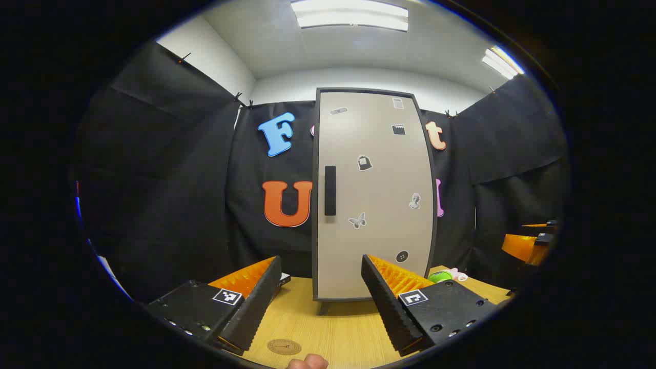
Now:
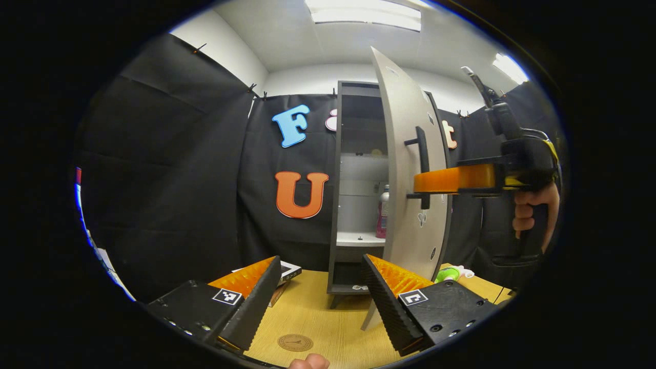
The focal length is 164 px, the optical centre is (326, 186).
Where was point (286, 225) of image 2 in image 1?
[274, 234]
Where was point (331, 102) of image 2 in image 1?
[315, 109]
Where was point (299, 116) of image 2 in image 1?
[284, 124]
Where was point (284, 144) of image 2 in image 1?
[270, 153]
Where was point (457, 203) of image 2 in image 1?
[448, 204]
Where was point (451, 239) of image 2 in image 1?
[443, 241]
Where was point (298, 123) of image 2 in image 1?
[283, 131]
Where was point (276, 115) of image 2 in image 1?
[262, 123]
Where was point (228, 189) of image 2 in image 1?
[216, 200]
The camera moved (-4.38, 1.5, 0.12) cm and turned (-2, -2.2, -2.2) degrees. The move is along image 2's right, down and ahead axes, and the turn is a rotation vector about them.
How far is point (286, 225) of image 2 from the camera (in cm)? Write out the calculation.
Match in image 1: (274, 234)
Lens distortion: too large to triangulate
Estimated depth ≈ 86.8 cm
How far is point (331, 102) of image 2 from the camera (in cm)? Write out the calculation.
Match in image 1: (315, 109)
Lens distortion: too large to triangulate
Estimated depth ≈ 105.0 cm
